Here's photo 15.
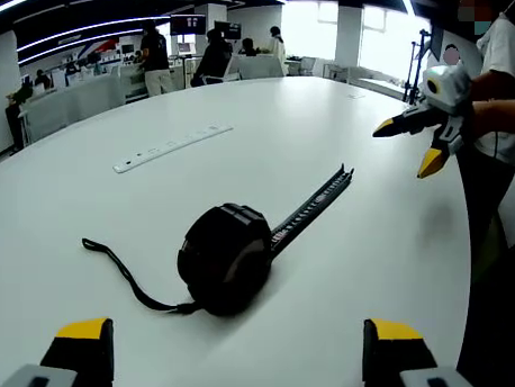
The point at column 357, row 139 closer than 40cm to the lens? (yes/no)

no

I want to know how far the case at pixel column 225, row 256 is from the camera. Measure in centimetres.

~16.1cm

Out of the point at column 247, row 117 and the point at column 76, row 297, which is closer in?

the point at column 76, row 297

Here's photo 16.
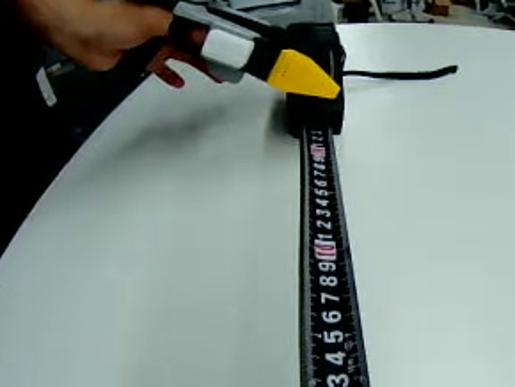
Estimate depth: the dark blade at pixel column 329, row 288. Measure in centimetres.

~15.8cm

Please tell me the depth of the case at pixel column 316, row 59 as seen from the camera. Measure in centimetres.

~26.4cm

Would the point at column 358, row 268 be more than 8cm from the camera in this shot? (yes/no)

yes

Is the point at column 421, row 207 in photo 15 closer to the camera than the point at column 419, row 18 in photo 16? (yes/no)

yes

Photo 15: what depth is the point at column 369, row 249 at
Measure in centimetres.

~26.6cm

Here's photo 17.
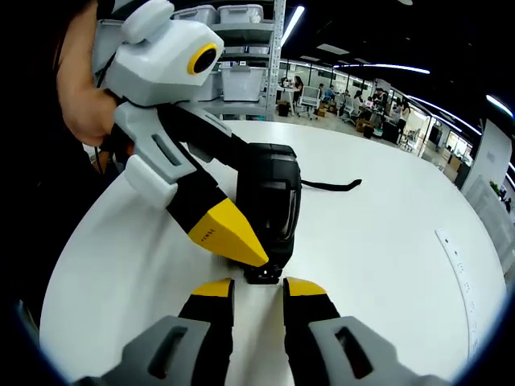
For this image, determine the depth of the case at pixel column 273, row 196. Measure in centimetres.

~10.2cm

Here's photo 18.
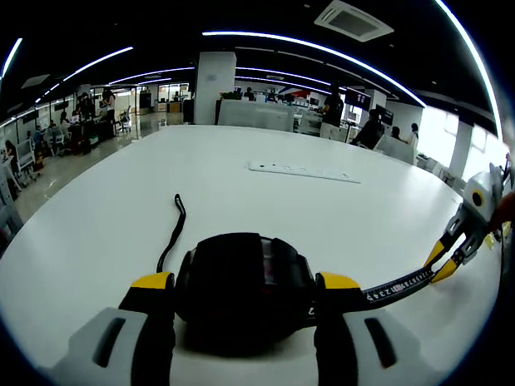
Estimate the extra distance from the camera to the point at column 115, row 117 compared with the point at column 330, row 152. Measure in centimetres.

~282.0cm

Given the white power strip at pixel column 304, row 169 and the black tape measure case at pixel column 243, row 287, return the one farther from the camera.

the white power strip

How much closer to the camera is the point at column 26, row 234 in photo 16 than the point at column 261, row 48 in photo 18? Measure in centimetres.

355.7cm

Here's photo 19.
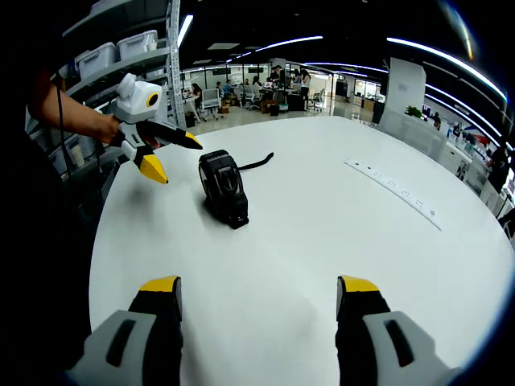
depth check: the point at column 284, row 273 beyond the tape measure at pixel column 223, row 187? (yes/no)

no

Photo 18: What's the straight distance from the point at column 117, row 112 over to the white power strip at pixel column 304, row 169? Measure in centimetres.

~584.7cm

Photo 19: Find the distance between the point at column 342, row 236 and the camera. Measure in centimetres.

~21.0cm

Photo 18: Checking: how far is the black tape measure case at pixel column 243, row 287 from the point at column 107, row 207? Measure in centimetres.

~27.0cm

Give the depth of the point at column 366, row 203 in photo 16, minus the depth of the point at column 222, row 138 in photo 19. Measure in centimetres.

-32.1cm

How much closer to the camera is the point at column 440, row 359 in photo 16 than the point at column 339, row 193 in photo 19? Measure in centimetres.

15.6cm

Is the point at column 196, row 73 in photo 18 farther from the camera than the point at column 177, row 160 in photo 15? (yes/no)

yes

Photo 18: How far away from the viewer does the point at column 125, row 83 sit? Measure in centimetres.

~399.1cm

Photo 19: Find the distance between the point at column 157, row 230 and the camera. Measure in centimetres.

~22.5cm

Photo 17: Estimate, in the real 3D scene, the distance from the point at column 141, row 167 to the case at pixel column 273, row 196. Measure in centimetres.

~7.7cm

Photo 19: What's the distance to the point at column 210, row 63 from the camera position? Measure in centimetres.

~457.9cm

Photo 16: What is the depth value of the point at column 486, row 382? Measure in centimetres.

~11.2cm

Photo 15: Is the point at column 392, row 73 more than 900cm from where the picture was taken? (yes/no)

no

